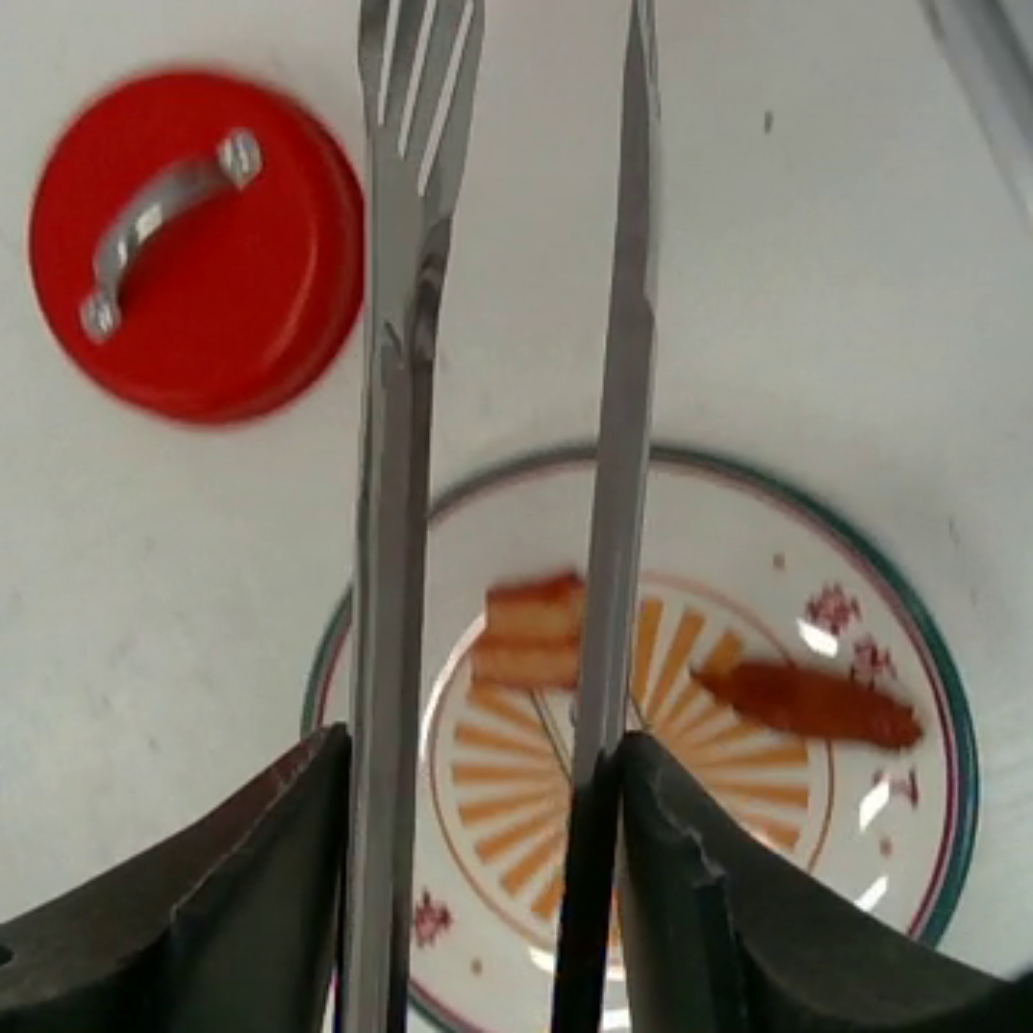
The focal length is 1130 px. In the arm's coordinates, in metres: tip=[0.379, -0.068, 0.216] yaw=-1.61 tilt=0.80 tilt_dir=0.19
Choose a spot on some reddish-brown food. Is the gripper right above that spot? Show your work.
Reddish-brown food: at (803, 699)
Where the gripper would land: (661, 613)
Error right in the picture ~ 0.042 m
Error up in the picture ~ -0.023 m
Picture right, in the arm's axes = (cos(yaw), sin(yaw)) = (cos(-1.61), sin(-1.61)) = (-0.039, -0.999)
Picture up, in the arm's axes = (-sin(yaw), cos(yaw)) = (0.999, -0.039)
Move = error right * picture right + error up * picture up = 0.042 * (-0.039, -0.999) + (-0.023) * (0.999, -0.039) = (-0.025, -0.041) m
New position = tip + move = (0.379, -0.068) + (-0.025, -0.041) = (0.354, -0.109) m
Length of the move = sqrt((-0.025)**2 + (-0.041)**2) = 0.048 m
Lined up (within 0.02 m)? 0.048 >= 0.02, so no
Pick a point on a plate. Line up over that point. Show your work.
Plate: at (751, 569)
Where the gripper would land: (661, 613)
Error right in the picture ~ 0.025 m
Error up in the picture ~ 0.014 m
Picture right, in the arm's axes = (cos(yaw), sin(yaw)) = (cos(-1.61), sin(-1.61)) = (-0.039, -0.999)
Picture up, in the arm's axes = (-sin(yaw), cos(yaw)) = (0.999, -0.039)
Move = error right * picture right + error up * picture up = 0.025 * (-0.039, -0.999) + 0.014 * (0.999, -0.039) = (0.013, -0.026) m
New position = tip + move = (0.379, -0.068) + (0.013, -0.026) = (0.392, -0.094) m
Length of the move = sqrt(0.013**2 + (-0.026)**2) = 0.029 m
Lined up before the move (within 0.02 m)? 0.029 >= 0.02, so no
